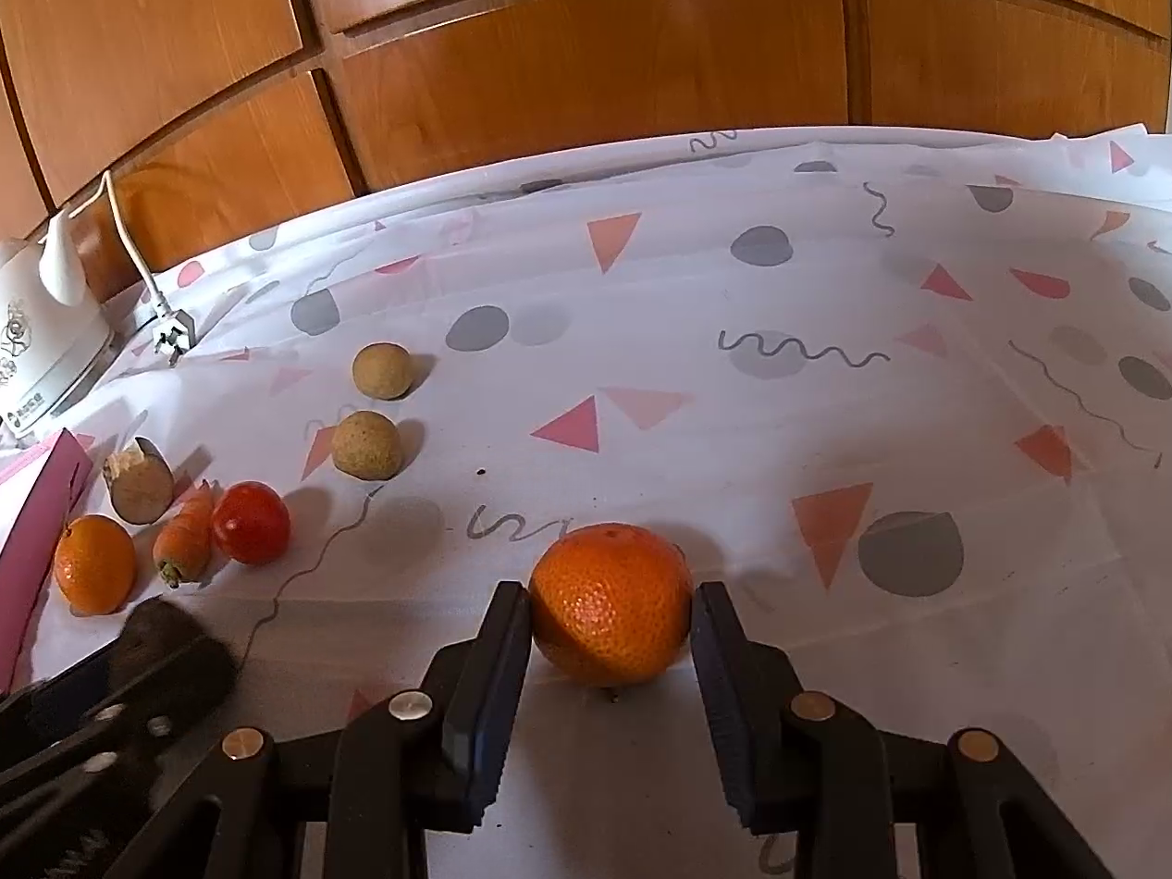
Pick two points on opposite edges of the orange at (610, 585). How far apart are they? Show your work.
Actual size ≈ 3.7 cm
Edges: (610, 524), (610, 686)
Apparent size = 686 - 524 = 162 px
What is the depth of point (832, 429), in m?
0.18
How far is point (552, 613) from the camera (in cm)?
11.8
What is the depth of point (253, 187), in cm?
37.6
